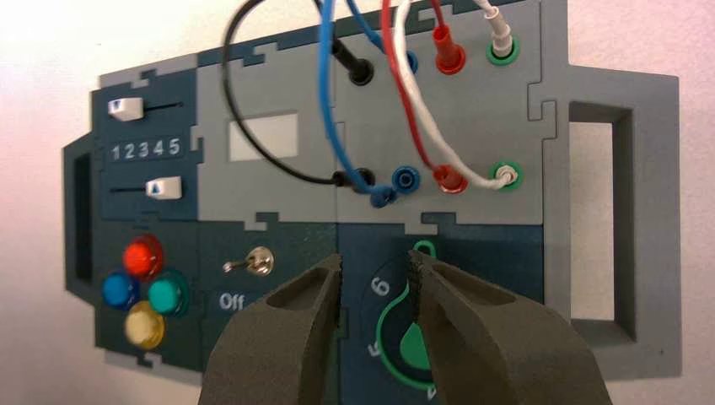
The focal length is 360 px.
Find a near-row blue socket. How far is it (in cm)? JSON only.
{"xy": [405, 176], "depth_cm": 17.5}
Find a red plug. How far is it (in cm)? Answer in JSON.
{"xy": [453, 183], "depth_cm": 16.5}
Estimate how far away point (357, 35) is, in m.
0.19
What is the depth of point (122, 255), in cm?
25.8
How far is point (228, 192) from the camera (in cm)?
22.1
